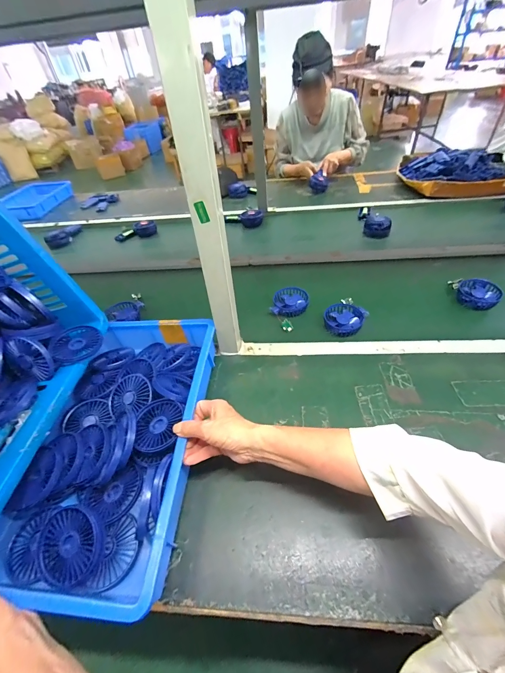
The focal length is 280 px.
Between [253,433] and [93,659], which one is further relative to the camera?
[93,659]

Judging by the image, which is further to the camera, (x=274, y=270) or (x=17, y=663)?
(x=274, y=270)

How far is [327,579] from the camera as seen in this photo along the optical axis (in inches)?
13.93

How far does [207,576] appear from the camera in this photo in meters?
0.368

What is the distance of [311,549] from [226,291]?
399mm

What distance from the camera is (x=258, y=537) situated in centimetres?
38.9

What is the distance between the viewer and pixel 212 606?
0.347m

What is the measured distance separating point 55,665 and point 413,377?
0.603 metres

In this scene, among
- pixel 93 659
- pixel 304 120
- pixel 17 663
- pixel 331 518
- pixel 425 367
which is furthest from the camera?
pixel 304 120

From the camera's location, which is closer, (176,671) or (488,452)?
(488,452)

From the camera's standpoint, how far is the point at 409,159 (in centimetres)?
127.7

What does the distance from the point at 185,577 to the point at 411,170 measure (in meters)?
1.532

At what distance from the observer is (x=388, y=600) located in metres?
0.339

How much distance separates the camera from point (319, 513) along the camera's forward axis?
40.4 centimetres

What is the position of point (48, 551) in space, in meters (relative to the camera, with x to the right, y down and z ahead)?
(-0.266, 0.281, 0.370)

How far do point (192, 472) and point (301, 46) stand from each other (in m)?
1.535

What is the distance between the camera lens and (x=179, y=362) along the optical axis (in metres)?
0.559

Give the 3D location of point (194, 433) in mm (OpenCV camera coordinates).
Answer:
(-80, 132, 388)

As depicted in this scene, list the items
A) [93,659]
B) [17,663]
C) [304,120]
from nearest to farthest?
1. [17,663]
2. [93,659]
3. [304,120]

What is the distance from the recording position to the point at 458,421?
0.472 metres

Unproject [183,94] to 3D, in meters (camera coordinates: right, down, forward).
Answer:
(-0.076, -0.269, 0.315)

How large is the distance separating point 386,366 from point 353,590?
0.355m

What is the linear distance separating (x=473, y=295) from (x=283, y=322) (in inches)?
17.93
